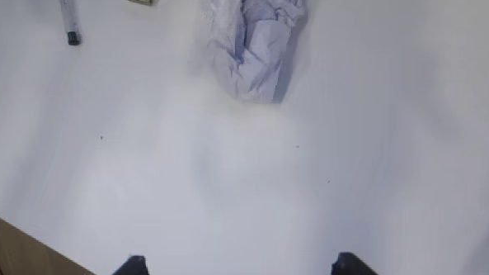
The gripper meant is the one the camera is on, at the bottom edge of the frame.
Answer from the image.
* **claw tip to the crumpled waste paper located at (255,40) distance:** 181mm
